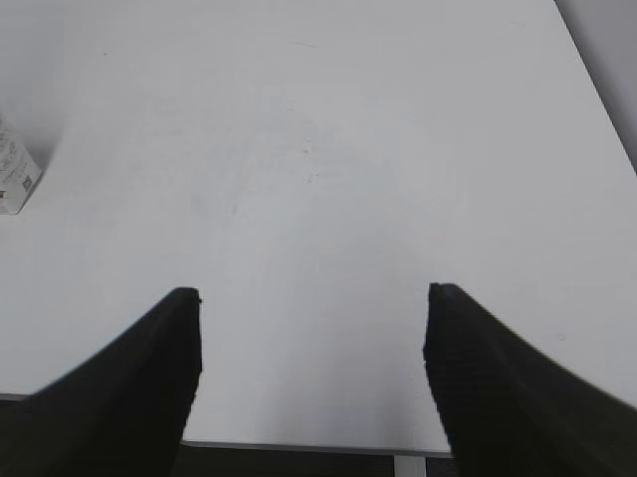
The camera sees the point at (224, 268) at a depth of 39.0 centimetres.
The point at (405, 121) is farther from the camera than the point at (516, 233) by 8.0 centimetres.
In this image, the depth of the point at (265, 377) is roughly 33.8 centimetres.
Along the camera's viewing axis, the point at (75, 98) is 50.3 centimetres out.
